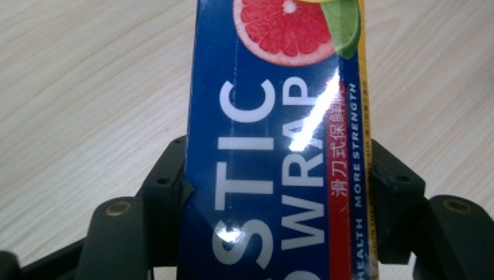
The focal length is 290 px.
depth separation the surface at (338, 212) to the surface at (50, 184): 135 millimeters.
d(the surface at (50, 184), the box at (280, 176)): 203 millimeters.
measured depth of the surface at (309, 71): 81 millimeters.
the box at (280, 176) depth: 75 millimeters.
the surface at (147, 157) camera depth: 220 millimeters.
